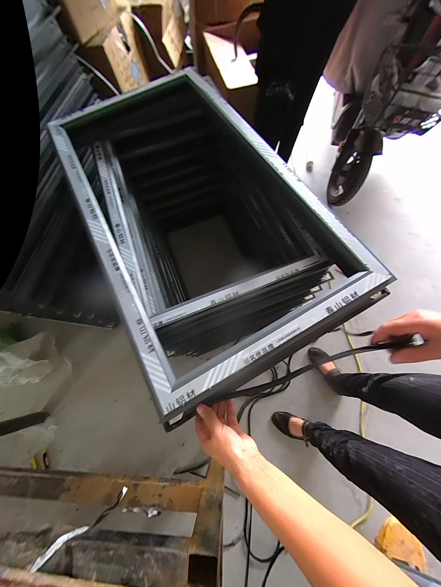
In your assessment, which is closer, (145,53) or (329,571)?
(329,571)

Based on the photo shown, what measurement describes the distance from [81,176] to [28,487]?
77.3cm

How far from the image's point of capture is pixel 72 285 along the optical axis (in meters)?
0.892

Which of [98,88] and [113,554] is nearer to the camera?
[113,554]

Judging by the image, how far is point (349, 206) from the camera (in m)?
1.362

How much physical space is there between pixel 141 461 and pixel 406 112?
1996 mm

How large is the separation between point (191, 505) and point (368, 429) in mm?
925

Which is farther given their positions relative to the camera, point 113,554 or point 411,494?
point 411,494

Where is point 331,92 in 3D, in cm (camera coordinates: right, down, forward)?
(80.1, -145.6, 144.7)

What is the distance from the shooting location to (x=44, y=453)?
3.188 ft

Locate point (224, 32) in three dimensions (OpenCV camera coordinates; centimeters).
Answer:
(2.5, -156.3, 119.6)

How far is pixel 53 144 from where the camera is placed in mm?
536

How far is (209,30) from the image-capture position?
4.127 ft

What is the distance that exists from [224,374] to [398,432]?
108.6 cm

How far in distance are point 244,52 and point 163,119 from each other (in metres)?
0.945

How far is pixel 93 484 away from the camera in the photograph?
484 mm

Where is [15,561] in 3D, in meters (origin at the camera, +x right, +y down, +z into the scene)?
(-0.325, 0.426, 0.317)

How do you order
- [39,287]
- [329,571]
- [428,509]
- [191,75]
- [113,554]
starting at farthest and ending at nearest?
[39,287] > [191,75] > [428,509] > [113,554] > [329,571]

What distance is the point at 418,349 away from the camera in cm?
29.3

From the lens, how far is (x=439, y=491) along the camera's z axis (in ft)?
1.223

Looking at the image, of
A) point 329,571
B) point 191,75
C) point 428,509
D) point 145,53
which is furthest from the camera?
point 145,53

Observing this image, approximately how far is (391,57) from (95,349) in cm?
211.5

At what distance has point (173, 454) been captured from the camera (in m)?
0.991
